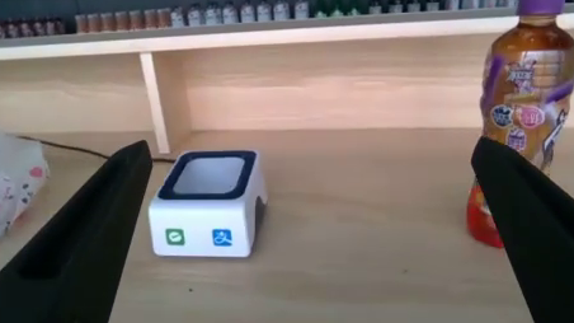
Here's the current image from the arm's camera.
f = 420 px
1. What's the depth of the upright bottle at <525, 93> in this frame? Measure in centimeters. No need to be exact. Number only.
33
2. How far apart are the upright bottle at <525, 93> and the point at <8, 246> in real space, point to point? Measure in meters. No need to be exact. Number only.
0.56
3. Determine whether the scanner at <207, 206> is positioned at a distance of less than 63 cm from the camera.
Yes.
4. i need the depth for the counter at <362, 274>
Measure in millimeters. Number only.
392
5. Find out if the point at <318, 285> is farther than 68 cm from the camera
No.
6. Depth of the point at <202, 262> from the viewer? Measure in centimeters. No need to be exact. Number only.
42
